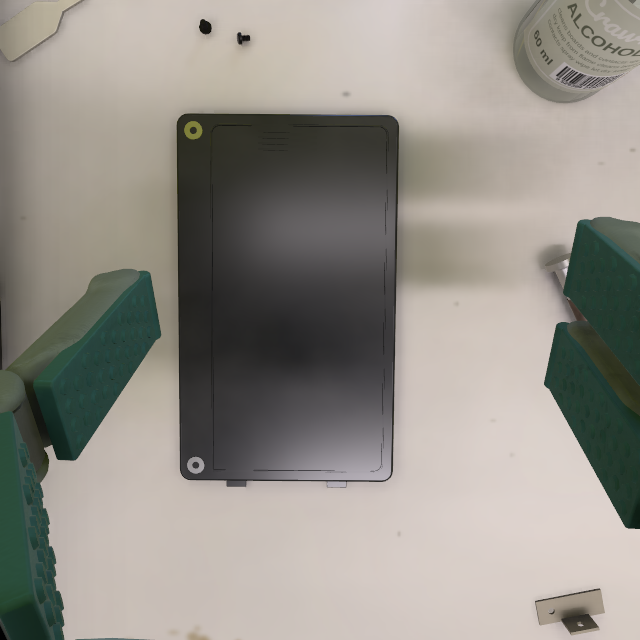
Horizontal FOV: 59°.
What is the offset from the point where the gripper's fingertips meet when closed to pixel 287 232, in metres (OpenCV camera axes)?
(-0.019, -0.031, 0.062)

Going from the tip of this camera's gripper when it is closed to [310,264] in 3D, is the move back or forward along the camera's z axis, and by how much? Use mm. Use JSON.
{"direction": "forward", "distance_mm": 63}

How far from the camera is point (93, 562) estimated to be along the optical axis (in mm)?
204

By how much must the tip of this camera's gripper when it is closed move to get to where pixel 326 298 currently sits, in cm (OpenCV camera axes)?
(-0.5, -0.8, 6.4)

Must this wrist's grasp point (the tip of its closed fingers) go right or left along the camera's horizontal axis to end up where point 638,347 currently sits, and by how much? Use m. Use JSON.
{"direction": "right", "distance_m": 0.048}

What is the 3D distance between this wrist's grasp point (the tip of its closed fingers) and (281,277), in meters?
0.068

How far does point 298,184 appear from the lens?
0.191m

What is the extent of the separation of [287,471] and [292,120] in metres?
0.122

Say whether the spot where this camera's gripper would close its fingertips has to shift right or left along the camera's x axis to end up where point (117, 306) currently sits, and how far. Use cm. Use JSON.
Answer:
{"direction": "left", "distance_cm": 5.1}

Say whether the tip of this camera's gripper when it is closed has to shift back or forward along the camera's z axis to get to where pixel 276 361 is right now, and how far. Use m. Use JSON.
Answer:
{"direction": "forward", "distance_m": 0.065}

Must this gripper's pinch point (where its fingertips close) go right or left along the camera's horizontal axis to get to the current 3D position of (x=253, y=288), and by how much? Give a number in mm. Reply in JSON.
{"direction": "left", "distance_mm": 31}

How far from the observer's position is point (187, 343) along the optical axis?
0.641 feet

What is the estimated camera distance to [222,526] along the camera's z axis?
20.3cm

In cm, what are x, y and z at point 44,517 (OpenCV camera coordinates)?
(-4.2, 3.0, 8.5)

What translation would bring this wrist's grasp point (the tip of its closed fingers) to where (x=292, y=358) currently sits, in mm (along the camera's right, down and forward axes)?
(-17, 13, 65)

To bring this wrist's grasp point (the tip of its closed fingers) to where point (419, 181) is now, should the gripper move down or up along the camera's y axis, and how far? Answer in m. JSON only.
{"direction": "up", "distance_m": 0.048}

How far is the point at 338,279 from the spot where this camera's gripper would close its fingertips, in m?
0.065

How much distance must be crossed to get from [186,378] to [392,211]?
3.63 inches

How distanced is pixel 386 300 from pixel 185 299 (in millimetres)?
70

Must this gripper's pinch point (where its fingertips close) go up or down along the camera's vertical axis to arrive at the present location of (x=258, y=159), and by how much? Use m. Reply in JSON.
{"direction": "up", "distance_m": 0.055}
